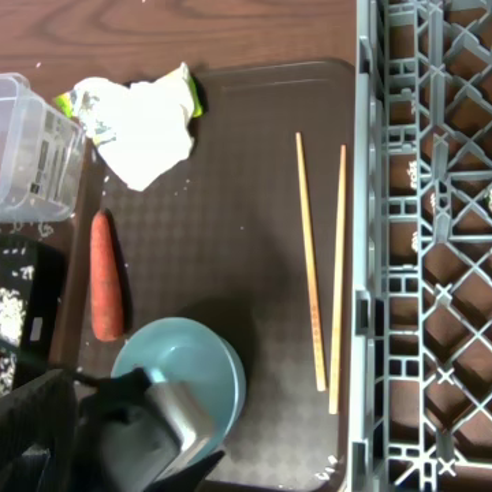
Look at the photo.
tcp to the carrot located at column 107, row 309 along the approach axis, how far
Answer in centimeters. 28.5 cm.
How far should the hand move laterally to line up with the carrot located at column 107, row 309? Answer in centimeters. From here, 20.0 cm to the left.
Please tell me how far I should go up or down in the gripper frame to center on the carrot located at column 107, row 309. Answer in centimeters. Move 16.2 cm down.
